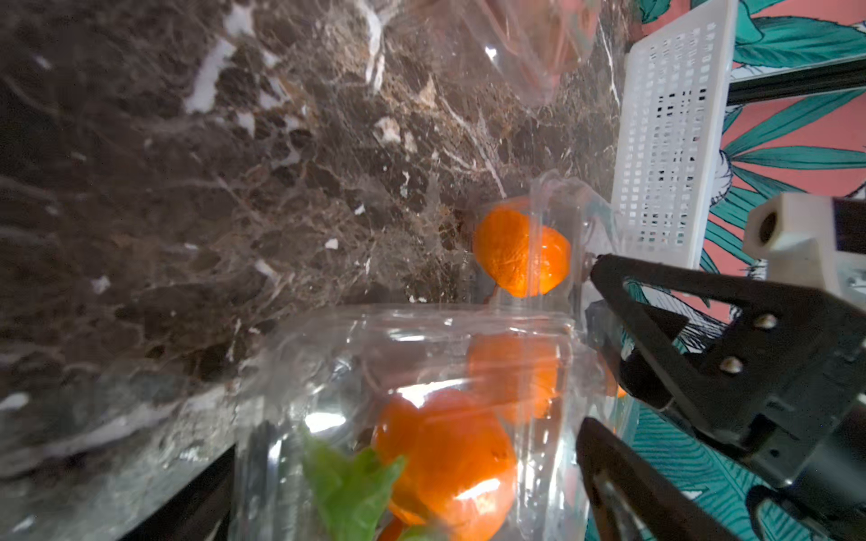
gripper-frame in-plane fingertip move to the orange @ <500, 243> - Right 4 centimetres, up 2 centimetres
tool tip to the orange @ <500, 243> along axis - 9 centimetres
